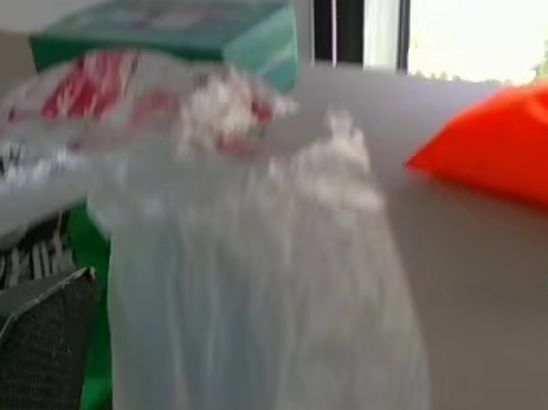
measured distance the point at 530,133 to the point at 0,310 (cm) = 32.9
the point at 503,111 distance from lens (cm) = 36.3
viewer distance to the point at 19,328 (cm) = 7.2
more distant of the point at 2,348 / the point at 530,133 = point at 530,133
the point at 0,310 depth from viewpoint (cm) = 7.4
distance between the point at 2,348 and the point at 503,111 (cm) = 33.8
